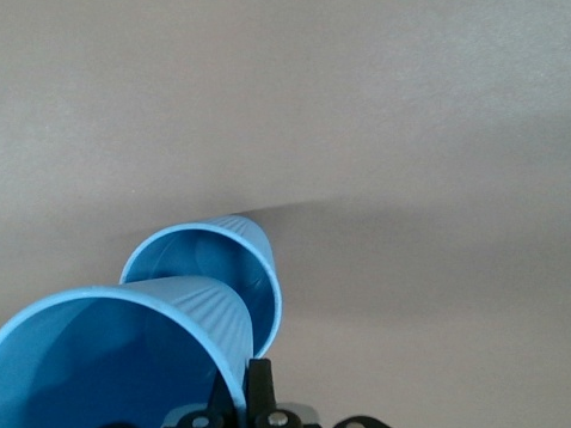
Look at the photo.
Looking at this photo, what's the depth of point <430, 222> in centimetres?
roughly 32.4 cm
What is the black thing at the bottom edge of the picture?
It is part of the robot's gripper.
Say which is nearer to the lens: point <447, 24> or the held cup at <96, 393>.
the held cup at <96, 393>
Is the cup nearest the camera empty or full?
It looks empty.
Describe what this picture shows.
Two light blue plastic cups are seen from above near a black gripper on a plain greyish-beige surface.
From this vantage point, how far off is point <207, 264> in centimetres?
roughly 31.8 cm
